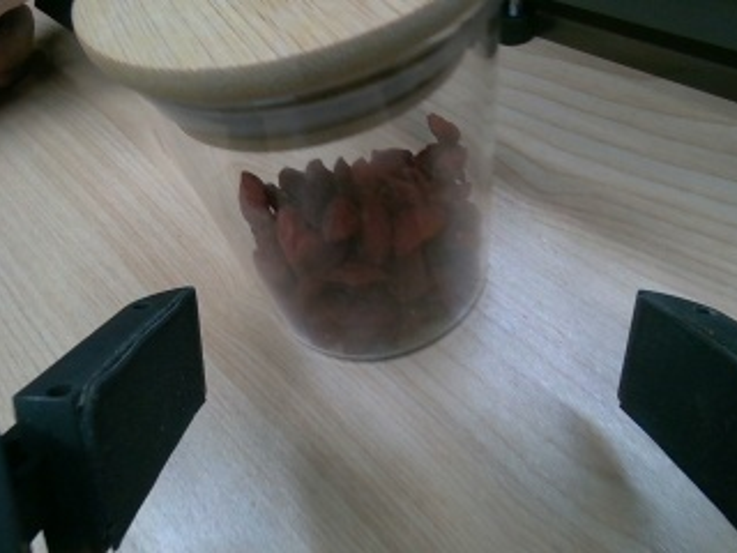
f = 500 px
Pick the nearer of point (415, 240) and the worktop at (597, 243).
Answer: point (415, 240)
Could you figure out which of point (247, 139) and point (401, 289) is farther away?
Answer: point (401, 289)
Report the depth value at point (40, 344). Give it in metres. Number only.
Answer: 0.151
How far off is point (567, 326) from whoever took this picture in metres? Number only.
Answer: 0.125
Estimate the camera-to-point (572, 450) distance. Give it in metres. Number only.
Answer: 0.109
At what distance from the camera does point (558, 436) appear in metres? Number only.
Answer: 0.111
